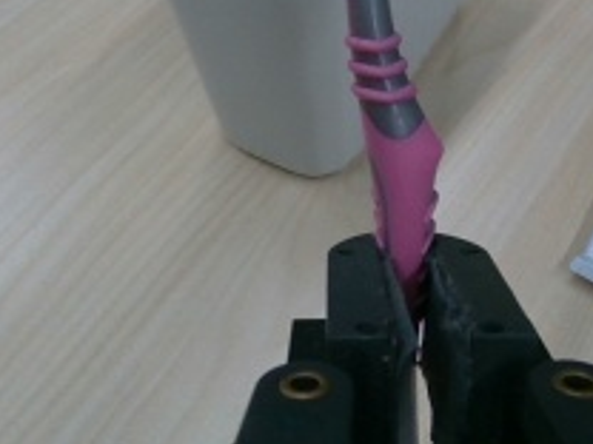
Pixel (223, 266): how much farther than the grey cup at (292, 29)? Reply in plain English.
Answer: The gap is 6.0 cm.
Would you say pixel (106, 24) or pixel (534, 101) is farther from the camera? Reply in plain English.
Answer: Pixel (106, 24) is the more distant one.
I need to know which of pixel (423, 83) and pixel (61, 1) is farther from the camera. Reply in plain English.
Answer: Pixel (61, 1), it's more distant.
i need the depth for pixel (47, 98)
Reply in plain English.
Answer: 32.4 cm.
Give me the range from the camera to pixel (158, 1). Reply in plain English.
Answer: The camera is 35.3 cm from pixel (158, 1).
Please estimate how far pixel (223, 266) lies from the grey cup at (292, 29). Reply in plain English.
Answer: Estimated: 10.4 cm.
